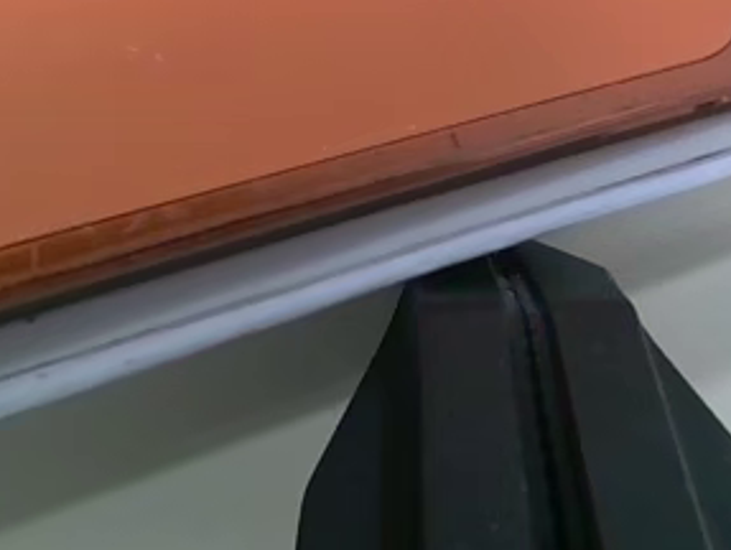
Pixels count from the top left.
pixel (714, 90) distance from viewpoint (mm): 92
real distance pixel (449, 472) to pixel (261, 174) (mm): 27
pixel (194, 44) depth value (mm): 77
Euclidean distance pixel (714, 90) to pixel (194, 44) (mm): 48
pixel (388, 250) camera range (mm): 81
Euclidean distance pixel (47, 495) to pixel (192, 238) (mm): 30
